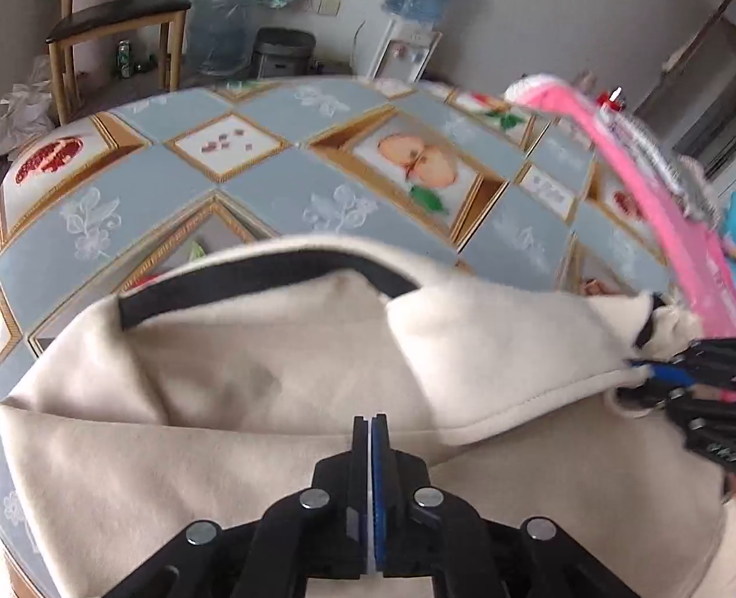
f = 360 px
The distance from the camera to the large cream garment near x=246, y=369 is 14.0 cm.
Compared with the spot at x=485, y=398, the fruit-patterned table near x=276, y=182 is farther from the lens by 7.2 cm.
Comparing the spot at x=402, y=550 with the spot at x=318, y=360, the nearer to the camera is the spot at x=402, y=550.
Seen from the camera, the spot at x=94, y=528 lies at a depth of 7.6 cm.
